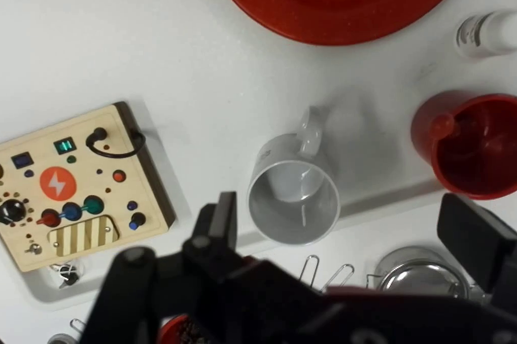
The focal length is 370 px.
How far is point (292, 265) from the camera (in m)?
0.445
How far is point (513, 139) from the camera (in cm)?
33.0
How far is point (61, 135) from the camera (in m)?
0.387
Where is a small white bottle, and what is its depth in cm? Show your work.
Location: (494, 32)
Endpoints: (492, 11), (500, 55)
Size in pixels = √((500 − 492)² + (55 − 11)²) = 45 px
Actual size ≈ 3.6 cm
Distance from the camera = focal length × actual size / size in pixels = 370 × 3.6 / 45 = 29.6 cm
